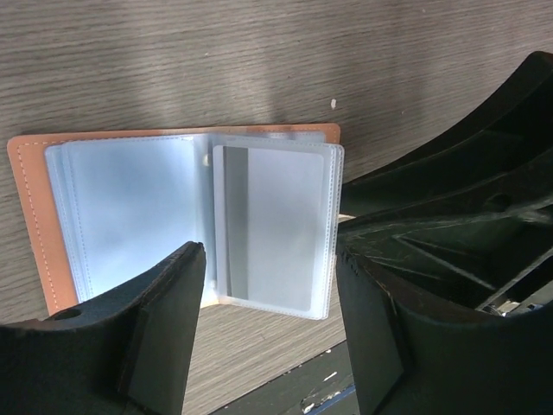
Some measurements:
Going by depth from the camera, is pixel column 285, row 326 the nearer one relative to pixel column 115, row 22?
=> nope
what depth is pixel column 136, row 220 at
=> approx. 0.159 m
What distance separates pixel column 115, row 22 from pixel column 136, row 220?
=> approx. 0.084 m
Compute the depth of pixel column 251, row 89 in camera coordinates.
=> approx. 0.172 m
